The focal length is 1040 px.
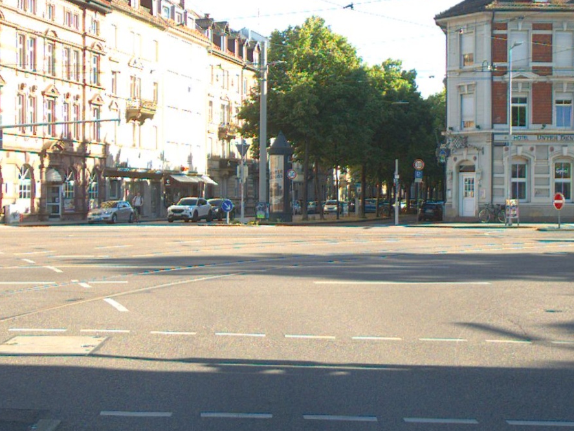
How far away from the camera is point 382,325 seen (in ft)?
38.1

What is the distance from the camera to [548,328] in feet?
38.4

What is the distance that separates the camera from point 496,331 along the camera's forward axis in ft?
37.6

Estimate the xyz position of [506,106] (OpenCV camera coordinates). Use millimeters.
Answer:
(12159, -5726, 57917)

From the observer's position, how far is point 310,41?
70283 mm

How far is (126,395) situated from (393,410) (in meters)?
1.92

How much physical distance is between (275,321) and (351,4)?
13.2m

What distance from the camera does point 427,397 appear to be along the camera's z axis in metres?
7.76

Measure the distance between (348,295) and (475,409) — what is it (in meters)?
7.37

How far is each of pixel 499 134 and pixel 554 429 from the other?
52.2 metres

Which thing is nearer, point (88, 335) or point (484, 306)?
point (88, 335)

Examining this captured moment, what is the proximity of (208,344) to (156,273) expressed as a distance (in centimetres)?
832

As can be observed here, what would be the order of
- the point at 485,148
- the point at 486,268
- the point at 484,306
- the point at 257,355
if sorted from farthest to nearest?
the point at 485,148, the point at 486,268, the point at 484,306, the point at 257,355

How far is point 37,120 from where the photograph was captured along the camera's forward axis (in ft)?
218

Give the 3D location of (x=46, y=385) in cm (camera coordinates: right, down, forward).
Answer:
(-180, 121, 786)

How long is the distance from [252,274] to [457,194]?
42992 millimetres

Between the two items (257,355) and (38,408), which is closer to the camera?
(38,408)

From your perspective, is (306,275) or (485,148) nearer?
(306,275)

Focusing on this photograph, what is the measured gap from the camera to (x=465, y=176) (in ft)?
195

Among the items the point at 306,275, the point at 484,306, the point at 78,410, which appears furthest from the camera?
the point at 306,275

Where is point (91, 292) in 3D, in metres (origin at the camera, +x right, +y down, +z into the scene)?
(-2.73, 1.03, 14.56)

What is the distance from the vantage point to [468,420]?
23.3ft

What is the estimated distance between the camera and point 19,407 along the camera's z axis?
7.03 metres
